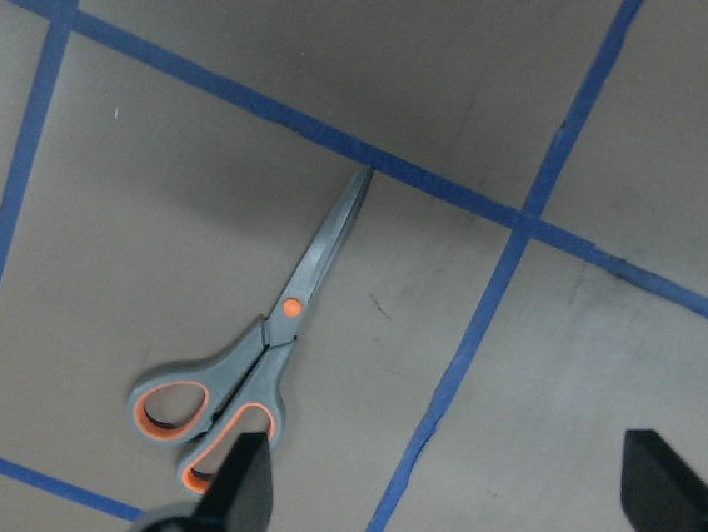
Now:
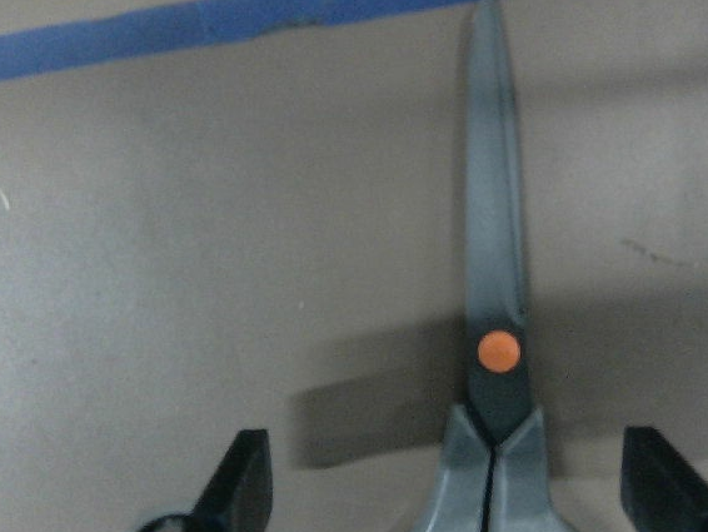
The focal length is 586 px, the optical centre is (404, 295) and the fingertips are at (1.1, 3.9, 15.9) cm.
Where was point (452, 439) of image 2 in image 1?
[250, 333]
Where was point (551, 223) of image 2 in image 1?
[344, 269]
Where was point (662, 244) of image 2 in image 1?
[385, 305]
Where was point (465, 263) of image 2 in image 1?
[300, 264]
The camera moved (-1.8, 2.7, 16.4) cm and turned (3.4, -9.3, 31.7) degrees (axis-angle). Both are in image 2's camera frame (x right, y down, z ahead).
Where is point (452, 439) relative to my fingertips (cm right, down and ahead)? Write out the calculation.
Match in image 1: (250, 333)
Lens distortion: small
With the camera's turn undone = (250, 333) rotated by (-3.4, 9.3, -31.7) degrees = (394, 414)
Shift in x = 394 - 452 = -58 px
Pixels from centre = 394 - 404 = -10 px
Depth = (focal length * move right - pixels from centre * move ahead) / shift = (586 * (-1.8) - (-10) * 16.4) / (-58) = (-1054.8 - (-164)) / (-58) = -890.8 / (-58) = 15.4 cm
Right of the camera = (x - centre x) * depth / focal length = (452 - 404) * 15.4 / 586 = 1.3 cm
Down from the camera = (y - centre y) * depth / focal length = (439 - 295) * 15.4 / 586 = 3.8 cm
Offset = (right, down, depth) - fingertips = (1.3, 3.8, 15.4) - (1.1, 3.9, 15.9) = (0.2, -0.1, -0.5) cm
Between the fingers? yes
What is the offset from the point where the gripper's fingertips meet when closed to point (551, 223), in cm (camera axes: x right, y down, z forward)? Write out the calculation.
Match in image 1: (344, 269)
Lens distortion: small
With the camera's turn undone = (344, 269) rotated by (-3.4, 9.3, -31.7) degrees = (439, 312)
Shift in x = 439 - 551 = -112 px
Pixels from centre = 439 - 404 = 35 px
Depth = (focal length * move right - pixels from centre * move ahead) / shift = (586 * (-1.8) - 35 * 16.4) / (-112) = (-1054.8 - 574) / (-112) = -1628.8 / (-112) = 14.5 cm
Right of the camera = (x - centre x) * depth / focal length = (551 - 404) * 14.5 / 586 = 3.6 cm
Down from the camera = (y - centre y) * depth / focal length = (223 - 295) * 14.5 / 586 = -1.8 cm
Offset = (right, down, depth) - fingertips = (3.6, -1.8, 14.5) - (1.1, 3.9, 15.9) = (2.5, -5.7, -1.4) cm
Between the fingers? no
